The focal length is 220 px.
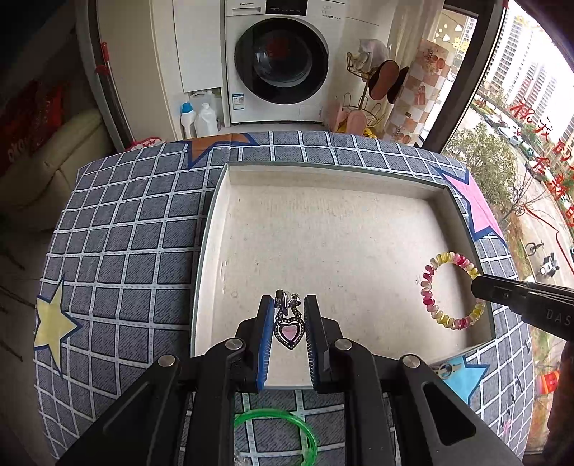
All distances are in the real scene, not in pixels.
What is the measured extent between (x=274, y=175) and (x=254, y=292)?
0.129 m

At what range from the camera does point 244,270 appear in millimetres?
196

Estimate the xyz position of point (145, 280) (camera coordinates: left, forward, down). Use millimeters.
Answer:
(143, 185, 35)

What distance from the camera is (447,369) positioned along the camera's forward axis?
0.156 metres

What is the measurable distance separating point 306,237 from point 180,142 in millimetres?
247

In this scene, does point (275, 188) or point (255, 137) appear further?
point (255, 137)

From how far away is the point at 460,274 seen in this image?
209 mm

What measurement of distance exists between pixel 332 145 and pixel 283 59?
879mm

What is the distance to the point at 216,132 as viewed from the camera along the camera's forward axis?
3.626 feet

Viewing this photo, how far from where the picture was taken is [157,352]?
6.04 inches

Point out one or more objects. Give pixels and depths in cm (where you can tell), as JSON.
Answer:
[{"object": "green bangle", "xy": [280, 419]}, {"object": "shallow white tray", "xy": [323, 172], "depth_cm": 23.4}, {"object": "washing machine", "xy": [283, 61], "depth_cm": 78.4}, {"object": "pink heart pendant", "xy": [289, 332], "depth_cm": 11.4}]

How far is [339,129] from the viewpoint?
3.739 ft

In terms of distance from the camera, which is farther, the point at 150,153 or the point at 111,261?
the point at 150,153

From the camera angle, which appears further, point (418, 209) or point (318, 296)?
point (418, 209)

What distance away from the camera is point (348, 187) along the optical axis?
252 millimetres

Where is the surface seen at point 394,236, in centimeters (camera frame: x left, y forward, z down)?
(-11.7, 22.7, -1.0)

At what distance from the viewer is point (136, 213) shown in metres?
0.221

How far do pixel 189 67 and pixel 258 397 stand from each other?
1363 mm
